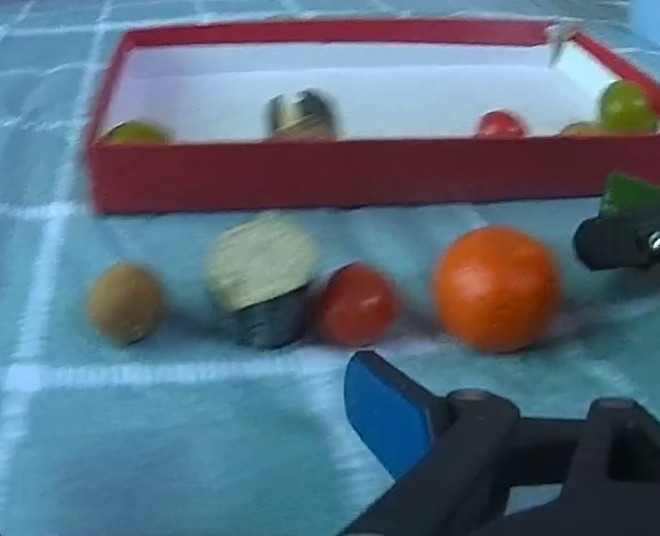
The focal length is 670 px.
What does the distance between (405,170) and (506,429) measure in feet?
0.64

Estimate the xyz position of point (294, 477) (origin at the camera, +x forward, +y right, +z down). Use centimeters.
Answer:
(16.8, -0.7, 5.4)

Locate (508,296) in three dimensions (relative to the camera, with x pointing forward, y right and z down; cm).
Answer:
(20.3, 5.6, 1.0)

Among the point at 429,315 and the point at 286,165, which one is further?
the point at 286,165

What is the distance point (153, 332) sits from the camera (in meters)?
0.21

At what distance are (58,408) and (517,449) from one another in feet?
0.45

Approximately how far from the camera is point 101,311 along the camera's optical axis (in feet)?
0.65

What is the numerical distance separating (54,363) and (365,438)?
11.4cm

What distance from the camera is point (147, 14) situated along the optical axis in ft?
1.85

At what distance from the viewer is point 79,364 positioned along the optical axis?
0.647 feet

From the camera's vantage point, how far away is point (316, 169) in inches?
10.74

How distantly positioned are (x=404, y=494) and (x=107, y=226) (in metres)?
0.22

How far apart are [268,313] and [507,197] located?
0.487 ft

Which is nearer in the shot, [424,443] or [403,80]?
[424,443]

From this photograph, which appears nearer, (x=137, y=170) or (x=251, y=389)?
(x=251, y=389)

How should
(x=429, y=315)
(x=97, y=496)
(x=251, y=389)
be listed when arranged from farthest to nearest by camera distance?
(x=429, y=315), (x=251, y=389), (x=97, y=496)

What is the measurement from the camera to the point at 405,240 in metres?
0.27

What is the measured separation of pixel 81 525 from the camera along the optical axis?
0.15 m

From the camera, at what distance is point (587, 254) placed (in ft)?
0.76

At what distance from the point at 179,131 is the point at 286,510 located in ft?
0.79

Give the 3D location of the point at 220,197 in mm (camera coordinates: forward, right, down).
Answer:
(274, -45, -29)

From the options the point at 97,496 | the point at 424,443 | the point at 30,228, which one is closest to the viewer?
the point at 424,443

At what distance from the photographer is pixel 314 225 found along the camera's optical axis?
0.28 m
